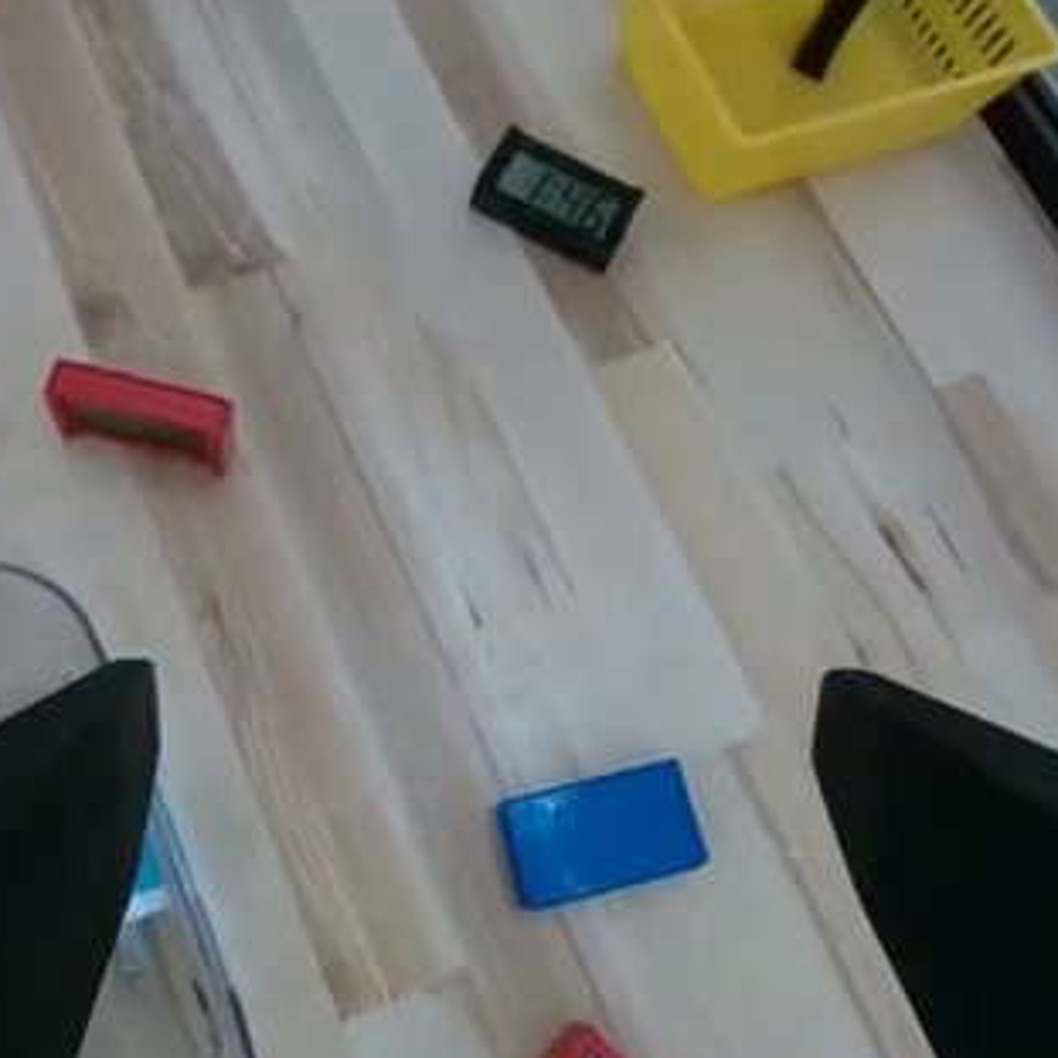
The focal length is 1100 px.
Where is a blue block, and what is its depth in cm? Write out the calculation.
Pixel: (603, 831)
Edge pixels: (507, 859), (696, 812)
Size in pixels = sqrt((696 - 507)^2 + (859 - 812)^2) = 195 px
Real size: about 6.4 cm
Distance from the camera = focal length * real size / size in pixels = 1100 * 6.4 / 195 = 36.1 cm
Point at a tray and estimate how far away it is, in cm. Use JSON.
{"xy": [838, 49], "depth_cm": 49.5}
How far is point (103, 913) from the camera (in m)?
0.091
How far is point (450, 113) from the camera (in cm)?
46.5
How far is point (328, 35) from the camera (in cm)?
47.3
